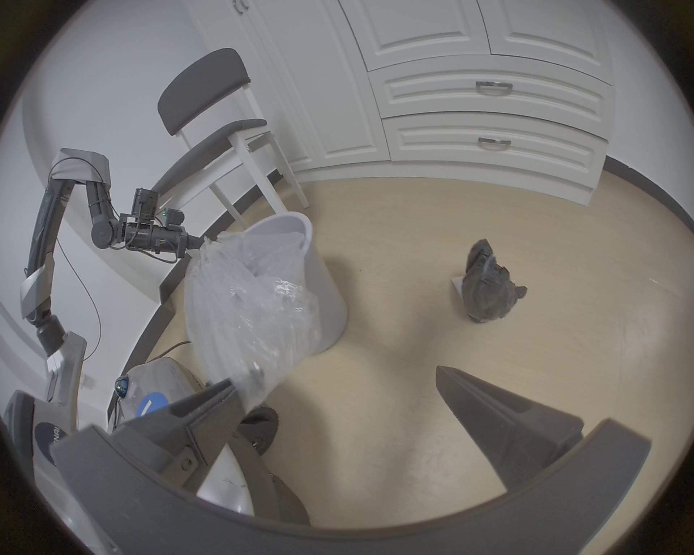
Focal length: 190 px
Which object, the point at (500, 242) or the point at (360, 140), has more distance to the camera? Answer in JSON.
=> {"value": "point at (360, 140)"}
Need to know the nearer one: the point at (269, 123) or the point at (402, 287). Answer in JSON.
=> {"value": "point at (402, 287)"}
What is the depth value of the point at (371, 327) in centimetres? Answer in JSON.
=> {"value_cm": 40.0}
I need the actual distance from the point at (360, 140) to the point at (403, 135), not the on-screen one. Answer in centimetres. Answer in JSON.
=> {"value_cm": 19.4}
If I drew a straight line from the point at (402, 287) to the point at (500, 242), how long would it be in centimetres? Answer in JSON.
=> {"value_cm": 29.6}
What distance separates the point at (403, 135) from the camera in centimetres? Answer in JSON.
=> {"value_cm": 58.8}
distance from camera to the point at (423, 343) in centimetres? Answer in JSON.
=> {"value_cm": 34.1}
